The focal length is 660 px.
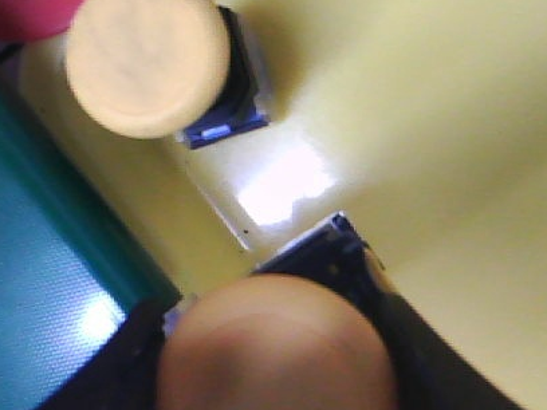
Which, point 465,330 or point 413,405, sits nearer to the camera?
point 413,405

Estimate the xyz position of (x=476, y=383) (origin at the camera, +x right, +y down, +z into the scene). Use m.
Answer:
(0.026, 0.023, 0.087)

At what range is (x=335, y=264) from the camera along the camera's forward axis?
12.6 centimetres

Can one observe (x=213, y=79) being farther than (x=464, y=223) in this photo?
No

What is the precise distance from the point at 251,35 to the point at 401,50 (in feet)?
0.16

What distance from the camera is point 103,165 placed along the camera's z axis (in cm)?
20.9

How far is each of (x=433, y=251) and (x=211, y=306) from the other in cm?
12.8

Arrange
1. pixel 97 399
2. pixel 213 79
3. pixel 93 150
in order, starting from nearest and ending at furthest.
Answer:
pixel 97 399
pixel 213 79
pixel 93 150

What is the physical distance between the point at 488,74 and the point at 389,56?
32mm

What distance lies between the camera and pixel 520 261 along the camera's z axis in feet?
0.69

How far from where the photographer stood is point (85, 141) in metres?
0.21

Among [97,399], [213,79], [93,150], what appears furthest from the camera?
[93,150]

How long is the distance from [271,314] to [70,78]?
8.4 centimetres

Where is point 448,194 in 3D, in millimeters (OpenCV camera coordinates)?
(56, -3, 213)

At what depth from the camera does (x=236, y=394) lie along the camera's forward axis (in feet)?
0.32

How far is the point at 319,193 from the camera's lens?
0.22 meters

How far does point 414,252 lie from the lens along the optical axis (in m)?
0.22

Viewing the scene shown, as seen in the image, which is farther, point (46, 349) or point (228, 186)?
point (228, 186)

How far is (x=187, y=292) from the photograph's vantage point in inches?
7.77

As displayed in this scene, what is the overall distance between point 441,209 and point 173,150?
0.09 m

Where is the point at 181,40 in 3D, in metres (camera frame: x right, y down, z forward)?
(-0.021, -0.037, 0.147)

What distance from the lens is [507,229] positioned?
211 millimetres
